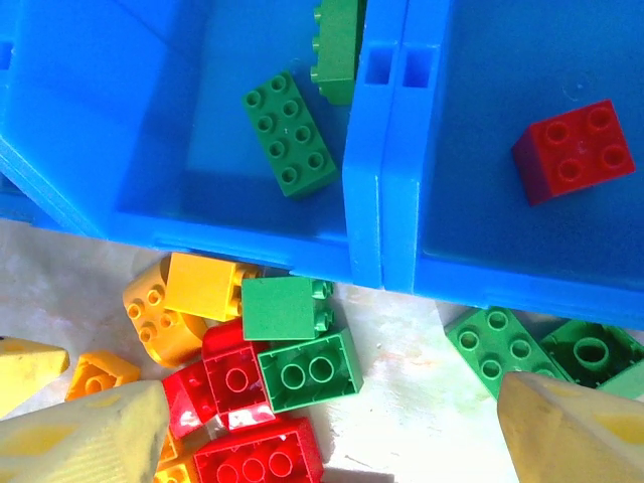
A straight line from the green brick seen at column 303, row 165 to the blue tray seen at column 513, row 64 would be 4.8 in long.
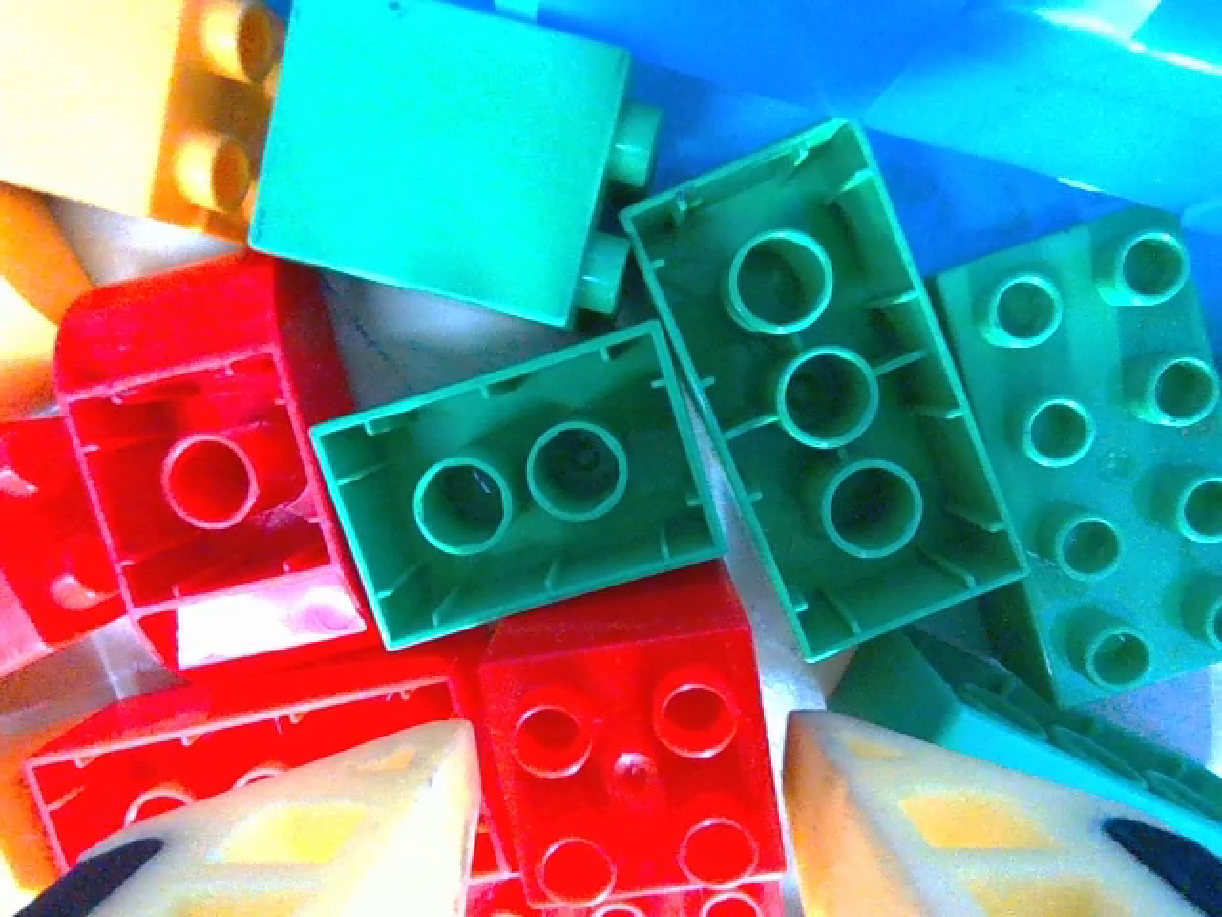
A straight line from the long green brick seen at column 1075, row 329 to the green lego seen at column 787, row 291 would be 1.5 in long.
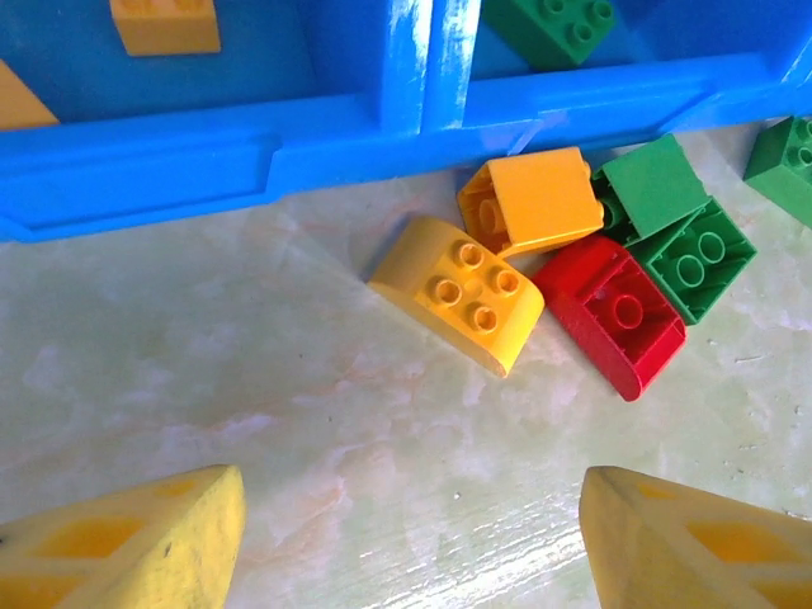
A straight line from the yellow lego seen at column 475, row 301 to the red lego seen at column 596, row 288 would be 1.9 in long.
